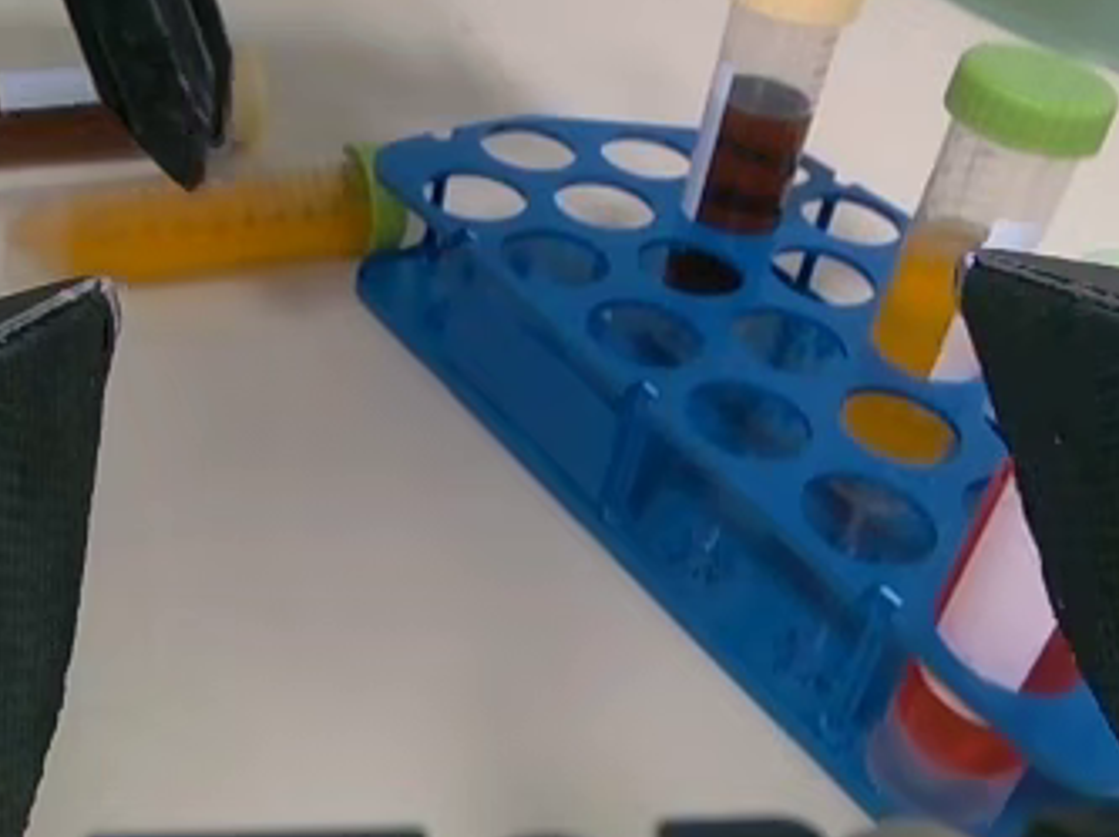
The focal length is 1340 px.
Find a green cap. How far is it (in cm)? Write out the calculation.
Pixel: (1023, 95)
Opposite edges: (951, 74), (1111, 127)
Apparent size = sqrt((1111 - 951)^2 + (127 - 74)^2) = 169 px
Physical size ≈ 3.4 cm
Distance from the camera = focal length * physical size / apparent size = 1340 * 3.4 / 169 = 27.0 cm
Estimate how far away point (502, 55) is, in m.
0.546
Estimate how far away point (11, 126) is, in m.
0.424
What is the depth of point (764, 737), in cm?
27.8
